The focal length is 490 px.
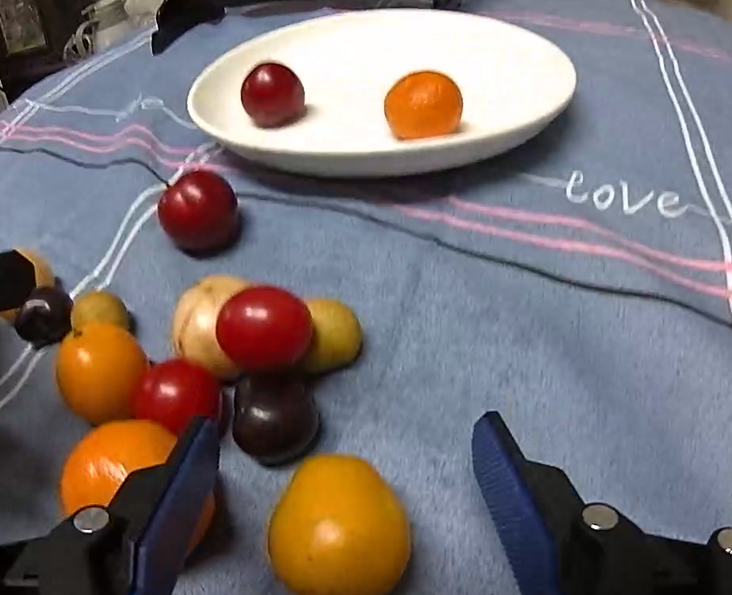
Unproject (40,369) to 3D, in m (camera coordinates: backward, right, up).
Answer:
(-0.185, -0.148, -0.033)

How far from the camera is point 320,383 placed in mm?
171

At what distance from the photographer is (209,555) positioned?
0.13 meters

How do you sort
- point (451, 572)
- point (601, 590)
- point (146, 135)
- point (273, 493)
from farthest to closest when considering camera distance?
point (146, 135) > point (273, 493) > point (451, 572) > point (601, 590)

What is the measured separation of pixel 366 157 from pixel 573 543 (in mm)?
181

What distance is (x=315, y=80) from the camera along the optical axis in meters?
0.34

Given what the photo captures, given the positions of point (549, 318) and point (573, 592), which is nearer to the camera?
point (573, 592)

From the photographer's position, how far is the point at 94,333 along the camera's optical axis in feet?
0.50

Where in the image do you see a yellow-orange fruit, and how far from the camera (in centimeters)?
(339, 530), 10.6 centimeters

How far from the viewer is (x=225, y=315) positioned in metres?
0.15

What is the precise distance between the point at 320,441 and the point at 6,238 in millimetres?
266

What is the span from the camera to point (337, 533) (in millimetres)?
105

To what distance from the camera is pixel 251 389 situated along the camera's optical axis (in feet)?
0.48

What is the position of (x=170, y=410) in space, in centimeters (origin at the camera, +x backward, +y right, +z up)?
(-14.2, -6.1, -3.6)

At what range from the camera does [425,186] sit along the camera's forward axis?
245mm

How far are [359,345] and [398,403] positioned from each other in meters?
0.03

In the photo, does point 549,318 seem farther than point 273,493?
Yes
